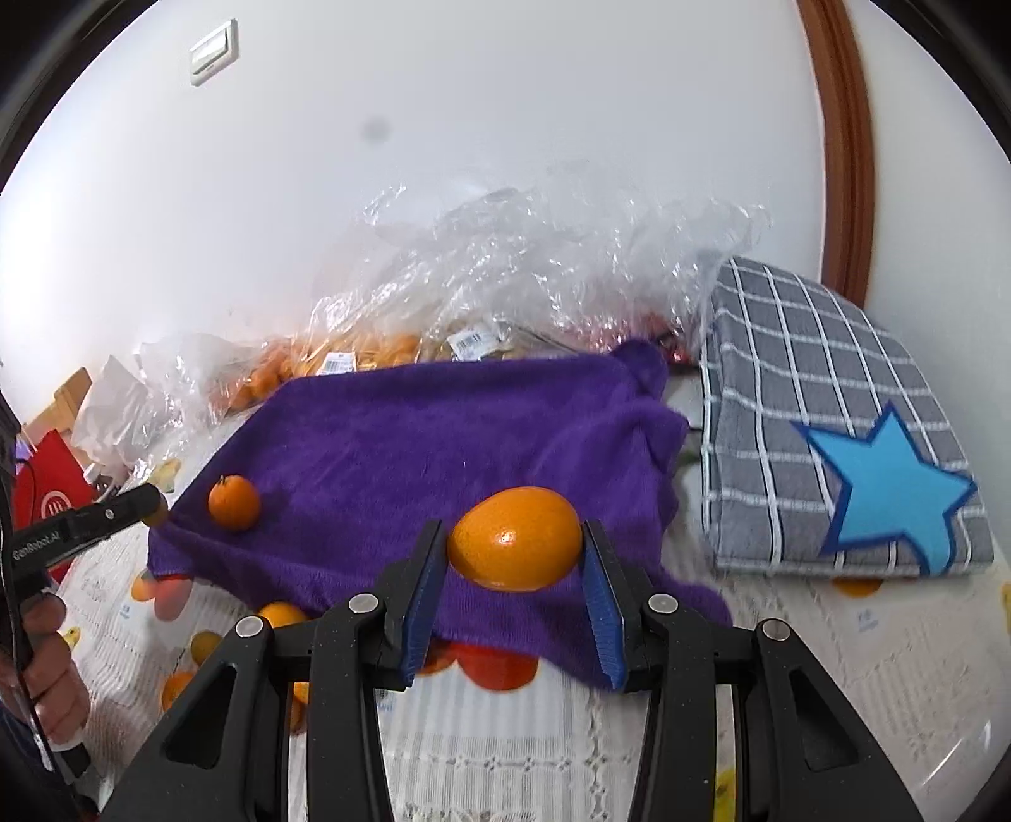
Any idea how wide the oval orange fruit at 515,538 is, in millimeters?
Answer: 39
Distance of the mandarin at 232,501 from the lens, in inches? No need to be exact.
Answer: 9
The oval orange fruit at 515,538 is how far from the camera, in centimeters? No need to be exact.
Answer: 10
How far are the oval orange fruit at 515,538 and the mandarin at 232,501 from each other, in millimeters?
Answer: 232
